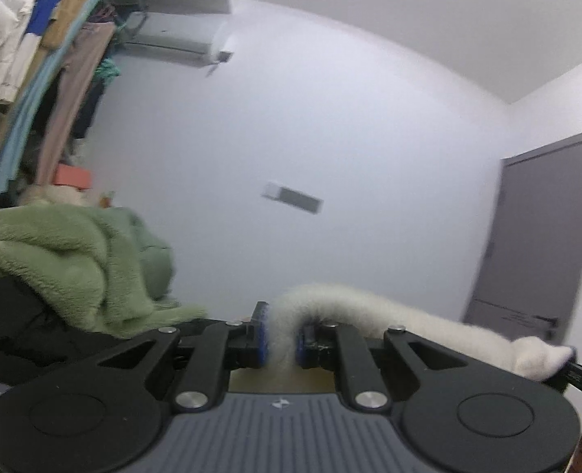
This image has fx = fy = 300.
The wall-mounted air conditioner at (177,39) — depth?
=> ~1.6 meters.
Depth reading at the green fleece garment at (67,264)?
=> ~0.4 meters.
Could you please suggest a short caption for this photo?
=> Gripper handling cream fabric indoors
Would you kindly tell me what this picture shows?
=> A gripper's dark jaws are in front of a cream-coloured fabric item in a white-walled room, with a pile of green and black fabric and some hanging clothes on the left.
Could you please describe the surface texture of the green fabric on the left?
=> It looks soft and fuzzy, like fleece.
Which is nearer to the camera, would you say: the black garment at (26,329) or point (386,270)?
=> The black garment at (26,329).
